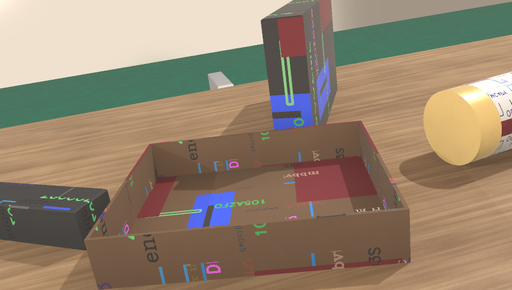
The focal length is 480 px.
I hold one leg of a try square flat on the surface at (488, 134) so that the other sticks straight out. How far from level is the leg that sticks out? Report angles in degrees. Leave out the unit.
3
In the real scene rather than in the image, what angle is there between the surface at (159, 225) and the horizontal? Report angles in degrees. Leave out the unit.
0
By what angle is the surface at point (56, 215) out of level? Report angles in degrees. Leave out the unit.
90
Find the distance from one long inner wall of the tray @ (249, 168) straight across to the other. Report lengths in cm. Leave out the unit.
11
